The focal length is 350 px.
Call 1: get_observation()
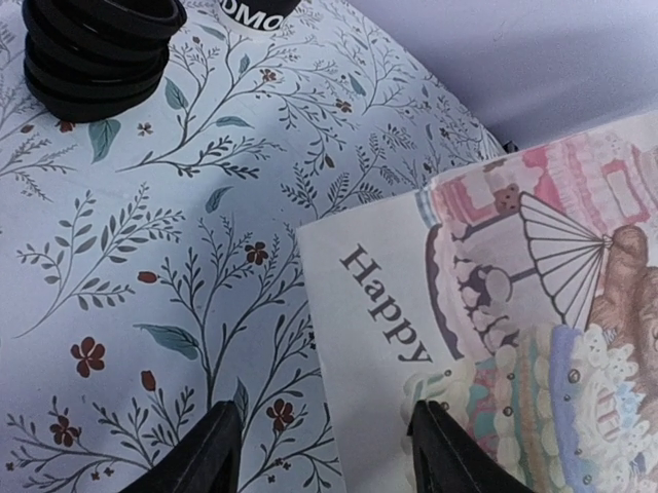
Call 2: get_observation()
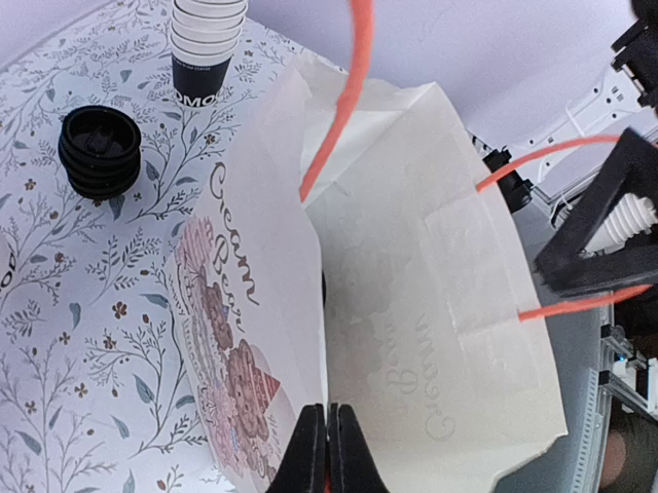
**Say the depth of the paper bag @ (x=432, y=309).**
21.3 cm.

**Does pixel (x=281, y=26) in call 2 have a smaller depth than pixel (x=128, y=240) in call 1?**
Nope.

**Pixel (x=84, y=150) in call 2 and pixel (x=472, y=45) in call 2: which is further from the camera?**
Pixel (x=472, y=45) in call 2.

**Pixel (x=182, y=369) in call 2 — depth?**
31.0 cm.

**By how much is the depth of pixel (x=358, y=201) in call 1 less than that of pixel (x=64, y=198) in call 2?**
6.9 cm.

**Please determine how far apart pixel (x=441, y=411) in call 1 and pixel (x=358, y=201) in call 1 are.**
19.0 cm.

